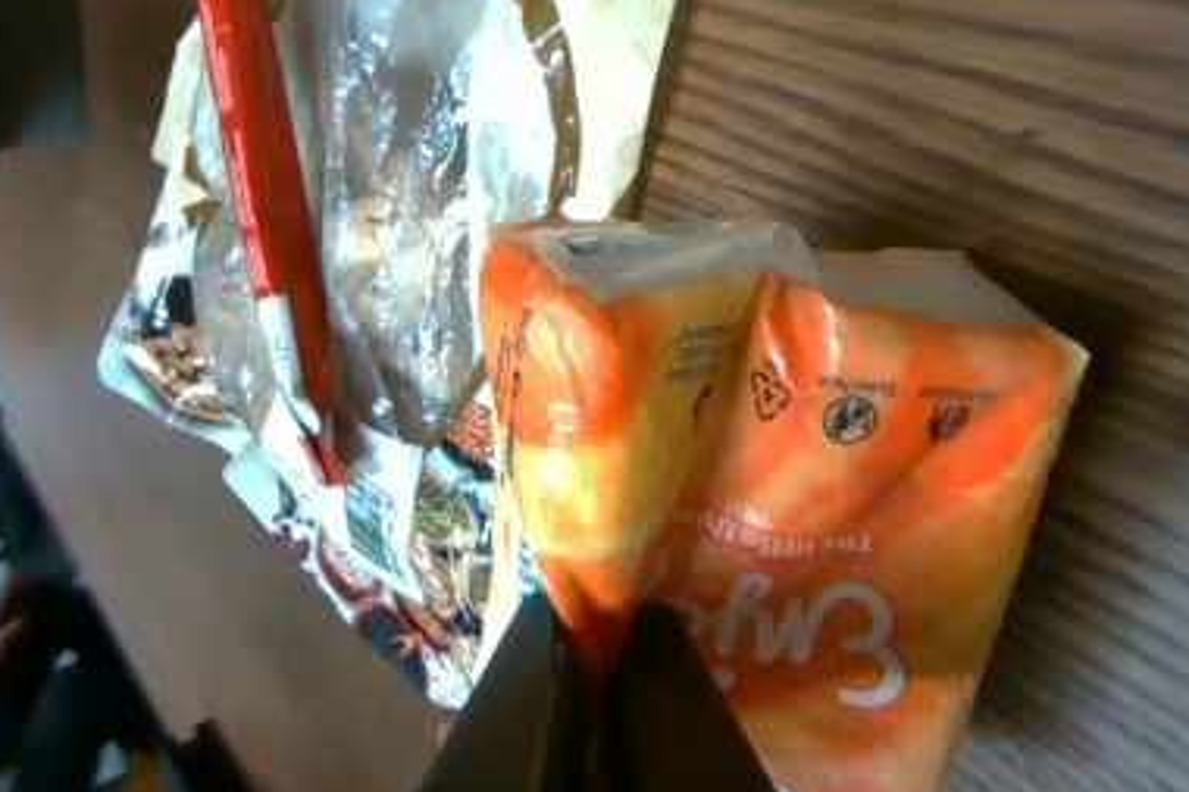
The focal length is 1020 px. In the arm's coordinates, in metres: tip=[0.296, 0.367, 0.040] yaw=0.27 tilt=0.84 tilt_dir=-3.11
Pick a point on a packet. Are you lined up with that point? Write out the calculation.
Packet: pixel (786, 408)
Spot straight below the gripper: (902, 494)
Offset right in the picture ≈ 0.010 m, after correcting for the viewing angle (in raw pixels, the point is left of the landing spot)
Offset up in the picture ≈ 0.024 m
Picture right, in the arm's axes = (cos(yaw), sin(yaw)) = (cos(0.27), sin(0.27)) = (0.964, 0.267)
Picture up, in the arm's axes = (-sin(yaw), cos(yaw)) = (-0.267, 0.964)
Move = offset right · picture right + offset up · picture up = 0.010 · (0.964, 0.267) + 0.024 · (-0.267, 0.964) = (0.003, 0.026) m
New position = tip + move = (0.296, 0.367) + (0.003, 0.026) = (0.299, 0.393) m
Distance to move = √(0.003² + 0.026²) = 0.026 m
Lined up (within 0.02 m)? 0.026 ≥ 0.02, so no
